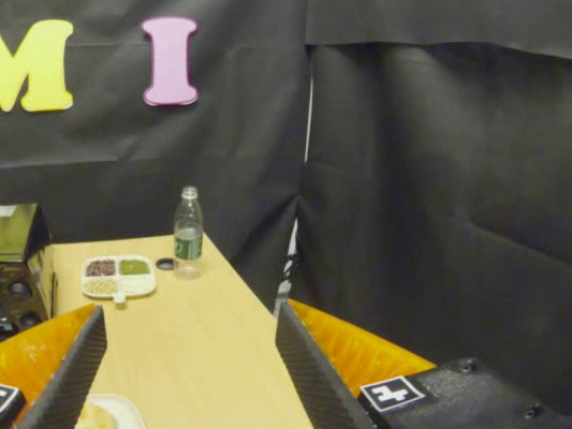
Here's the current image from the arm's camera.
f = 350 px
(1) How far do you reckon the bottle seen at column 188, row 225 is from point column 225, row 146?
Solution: roughly 0.450 meters
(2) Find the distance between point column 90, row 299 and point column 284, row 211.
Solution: roughly 0.744 meters
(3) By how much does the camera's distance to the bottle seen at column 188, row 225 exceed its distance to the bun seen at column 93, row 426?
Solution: roughly 0.351 meters
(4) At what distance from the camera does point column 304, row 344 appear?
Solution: roughly 0.121 meters
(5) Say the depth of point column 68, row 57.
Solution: roughly 0.688 meters
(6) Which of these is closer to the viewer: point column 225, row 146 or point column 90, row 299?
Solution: point column 90, row 299
